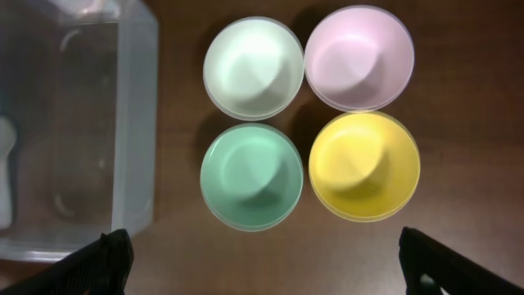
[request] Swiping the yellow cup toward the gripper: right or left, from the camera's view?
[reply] Left.
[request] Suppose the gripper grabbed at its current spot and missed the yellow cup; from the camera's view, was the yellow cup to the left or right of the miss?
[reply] Right.
